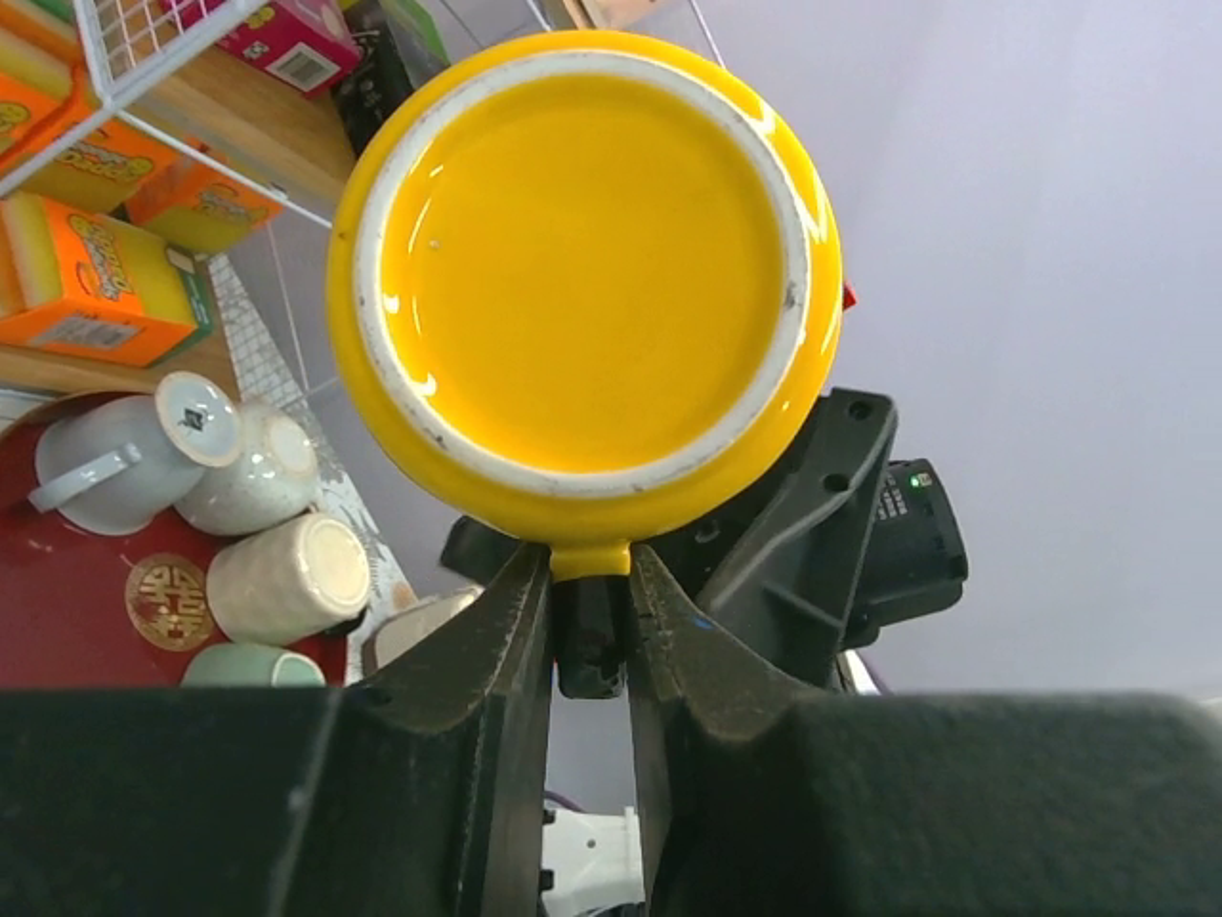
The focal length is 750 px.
<question>Using a depth slice that isolates whichever of the cream mug at column 111, row 467 and the yellow mug at column 587, row 281 is nearer, would the slice contain the yellow mug at column 587, row 281?</question>
<answer>yes</answer>
<question>After turning this image a quarter turn clockwise, is the yellow mug at column 587, row 281 below or above the cream mug at column 111, row 467?</question>
<answer>below</answer>
<question>If the picture loses rows of pixels from its bottom, does the yellow mug at column 587, row 281 outlast the cream mug at column 111, row 467?</question>
<answer>yes</answer>
<question>Would the horizontal pixel coordinate of the centre be larger than that of the red tray at column 100, row 612?</question>
<answer>yes</answer>
<question>Dragging both straight at the camera, does the yellow mug at column 587, row 281 reach it after the cream mug at column 111, row 467?</question>
<answer>no</answer>
<question>If the yellow mug at column 587, row 281 is to end up where the cream mug at column 111, row 467 is now, must it go right or left in the camera view?</question>
<answer>left</answer>
